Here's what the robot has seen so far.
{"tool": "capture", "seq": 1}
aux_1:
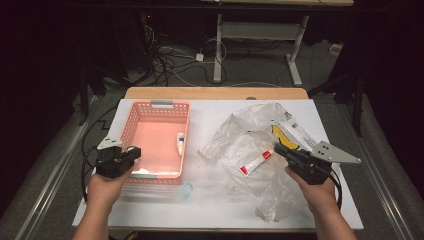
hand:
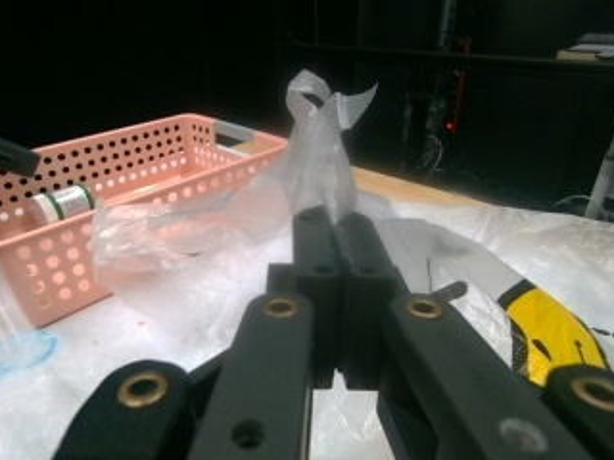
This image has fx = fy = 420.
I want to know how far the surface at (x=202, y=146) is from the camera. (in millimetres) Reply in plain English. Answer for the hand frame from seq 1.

The depth at the surface at (x=202, y=146) is 563 mm.

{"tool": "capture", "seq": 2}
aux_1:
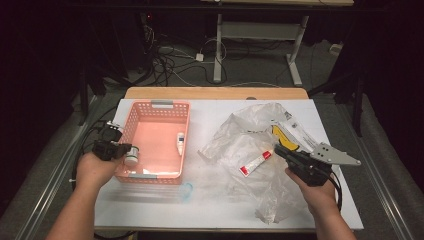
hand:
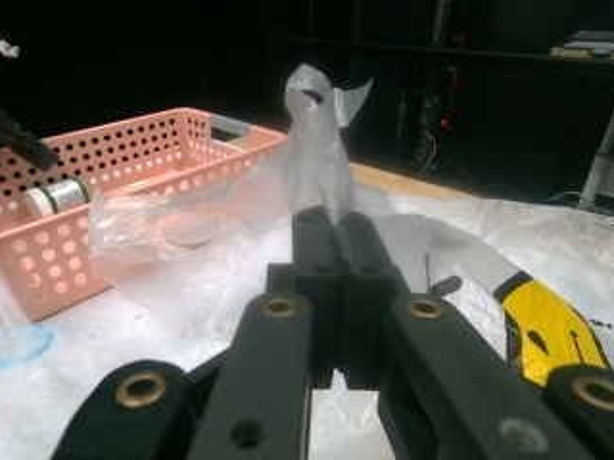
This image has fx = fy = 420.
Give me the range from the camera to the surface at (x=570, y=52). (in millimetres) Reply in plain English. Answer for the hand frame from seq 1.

The depth of the surface at (x=570, y=52) is 1067 mm.

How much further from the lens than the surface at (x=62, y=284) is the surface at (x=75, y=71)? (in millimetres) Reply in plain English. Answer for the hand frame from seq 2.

Relative to the surface at (x=62, y=284), the surface at (x=75, y=71) is further back by 654 mm.

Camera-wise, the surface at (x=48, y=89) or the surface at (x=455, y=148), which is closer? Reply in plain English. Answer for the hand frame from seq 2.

Depth-wise, of the surface at (x=48, y=89) and the surface at (x=455, y=148), the nearer is the surface at (x=48, y=89).

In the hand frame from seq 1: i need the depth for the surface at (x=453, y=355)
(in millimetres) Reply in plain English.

The picture puts the surface at (x=453, y=355) at a depth of 61 mm.

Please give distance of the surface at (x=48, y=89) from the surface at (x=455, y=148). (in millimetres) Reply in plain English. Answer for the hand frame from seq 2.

In the real scene, the surface at (x=48, y=89) and the surface at (x=455, y=148) are separated by 1737 mm, point to point.

